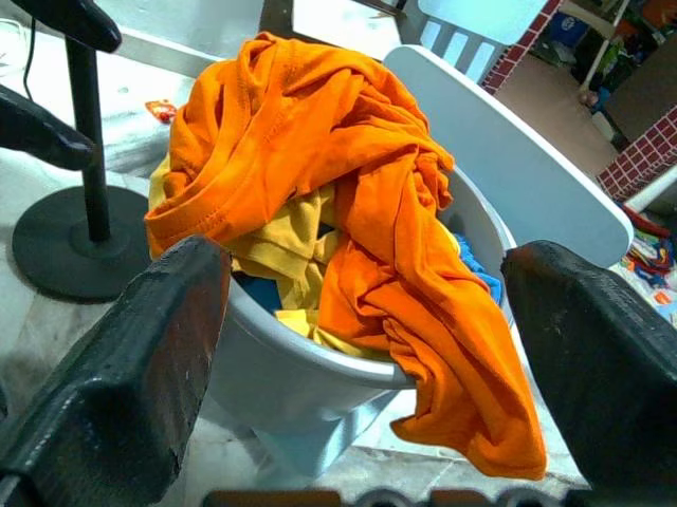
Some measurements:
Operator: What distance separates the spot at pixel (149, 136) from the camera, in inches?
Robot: 46 inches
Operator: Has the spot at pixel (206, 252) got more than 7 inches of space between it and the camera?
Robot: No
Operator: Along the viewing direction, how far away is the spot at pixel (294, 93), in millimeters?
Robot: 337 millimeters
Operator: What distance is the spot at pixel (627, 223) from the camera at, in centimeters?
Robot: 46 centimeters
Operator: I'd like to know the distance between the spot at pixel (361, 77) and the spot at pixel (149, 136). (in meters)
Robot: 0.99 meters
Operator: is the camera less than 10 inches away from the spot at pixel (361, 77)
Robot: No
